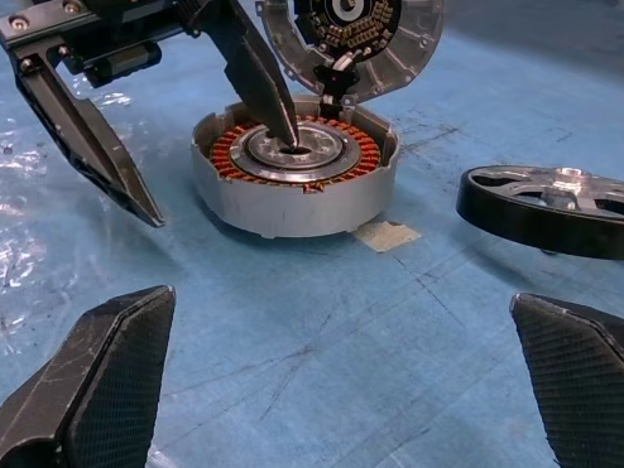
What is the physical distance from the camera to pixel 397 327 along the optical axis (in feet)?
0.595

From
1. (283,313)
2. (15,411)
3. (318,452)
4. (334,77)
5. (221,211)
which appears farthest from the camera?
(334,77)

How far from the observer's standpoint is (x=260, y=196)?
19.9 cm

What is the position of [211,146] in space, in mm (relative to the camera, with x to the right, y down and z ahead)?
(-48, -41, 236)

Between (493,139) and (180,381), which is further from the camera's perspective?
(493,139)

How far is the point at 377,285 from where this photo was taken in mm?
199

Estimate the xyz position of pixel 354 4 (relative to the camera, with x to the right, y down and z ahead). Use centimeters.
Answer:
(1.9, -10.5, 23.2)

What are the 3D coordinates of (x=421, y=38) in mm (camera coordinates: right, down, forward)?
(48, -87, 227)

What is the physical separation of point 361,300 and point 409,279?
0.024 metres

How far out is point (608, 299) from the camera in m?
0.198

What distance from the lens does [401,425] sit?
14.9cm

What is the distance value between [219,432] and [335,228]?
94 mm

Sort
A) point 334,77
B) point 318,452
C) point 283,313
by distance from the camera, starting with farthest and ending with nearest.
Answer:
point 334,77, point 283,313, point 318,452

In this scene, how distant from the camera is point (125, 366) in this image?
7.3cm

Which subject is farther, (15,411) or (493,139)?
(493,139)

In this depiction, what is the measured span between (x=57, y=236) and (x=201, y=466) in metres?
0.134

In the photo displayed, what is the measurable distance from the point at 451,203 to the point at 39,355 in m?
0.192

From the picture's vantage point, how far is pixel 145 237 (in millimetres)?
219

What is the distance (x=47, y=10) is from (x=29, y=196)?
0.346 feet

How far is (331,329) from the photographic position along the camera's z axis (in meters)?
0.179

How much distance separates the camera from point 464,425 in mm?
150

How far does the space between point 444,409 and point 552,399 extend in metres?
0.069

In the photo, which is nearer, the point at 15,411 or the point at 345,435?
the point at 15,411
